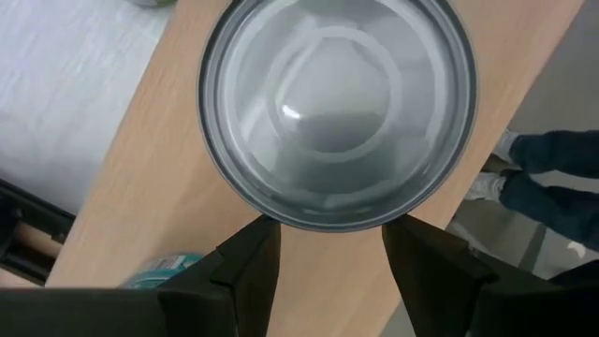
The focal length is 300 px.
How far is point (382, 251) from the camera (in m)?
0.180
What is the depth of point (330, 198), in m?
0.094
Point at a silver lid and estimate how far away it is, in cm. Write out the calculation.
Location: (338, 82)
Opposite edges: (201, 115), (473, 115)
Span in the image = 473 - 201 = 272 px
True span ≈ 8.0 cm
Depth = focal length × true span / span in the image = 300 × 8.0 / 272 = 8.8 cm
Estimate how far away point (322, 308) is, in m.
0.183
